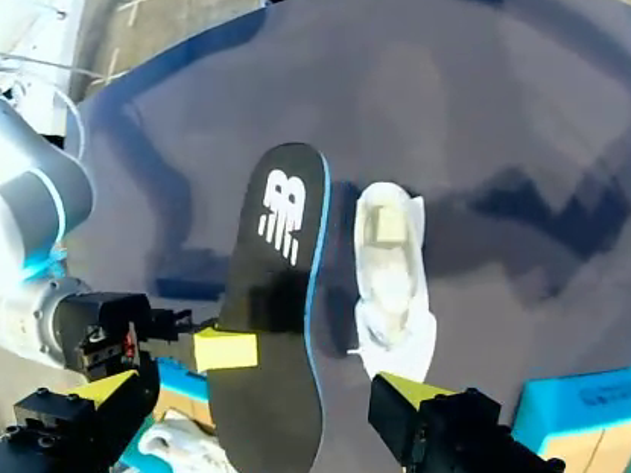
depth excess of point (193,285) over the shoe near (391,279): 20 centimeters.
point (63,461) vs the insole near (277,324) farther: The insole near (277,324).
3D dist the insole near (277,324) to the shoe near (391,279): 20 centimeters.
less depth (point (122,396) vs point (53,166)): Point (122,396).
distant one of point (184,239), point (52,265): Point (184,239).
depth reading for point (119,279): 64 centimeters.
